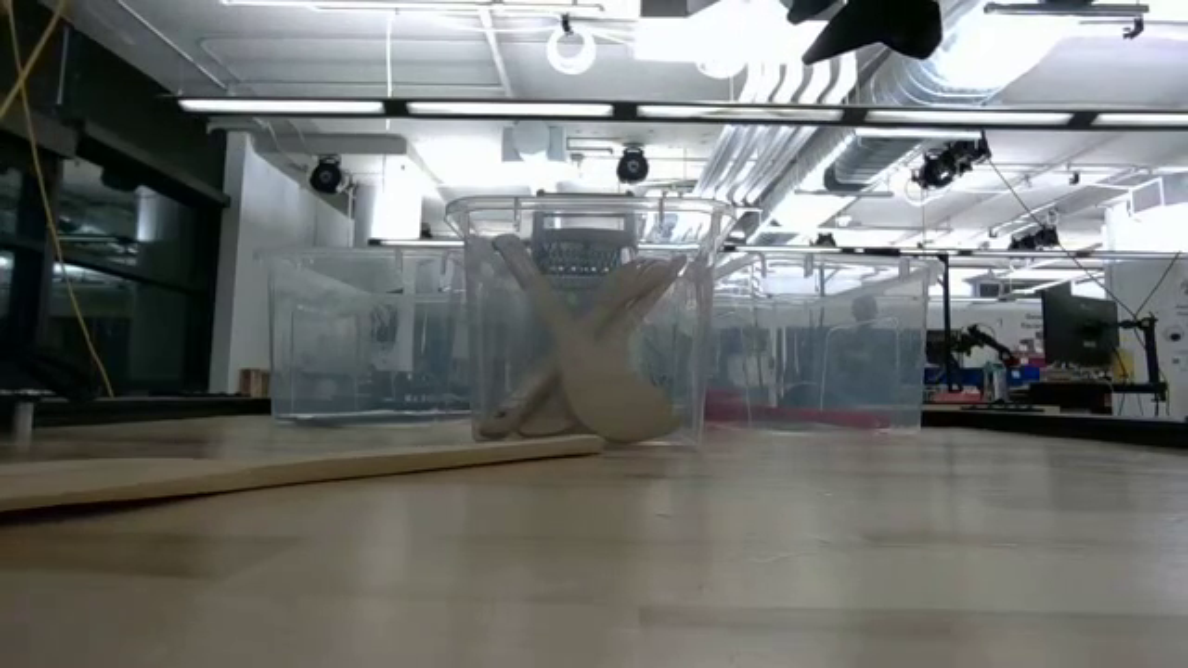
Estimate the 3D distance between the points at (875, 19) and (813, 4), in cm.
6.6
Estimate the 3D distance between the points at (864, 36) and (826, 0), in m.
0.054
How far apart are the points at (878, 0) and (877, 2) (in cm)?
0.2
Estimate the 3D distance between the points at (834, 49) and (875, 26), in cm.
3.1
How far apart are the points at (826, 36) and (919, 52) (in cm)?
8.2
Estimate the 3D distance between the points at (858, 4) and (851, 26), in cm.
2.1
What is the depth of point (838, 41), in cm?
45.3
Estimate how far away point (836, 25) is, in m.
0.459
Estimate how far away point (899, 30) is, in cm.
45.0
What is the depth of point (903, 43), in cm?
49.4
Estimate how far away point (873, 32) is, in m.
0.446
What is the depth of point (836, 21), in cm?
46.1
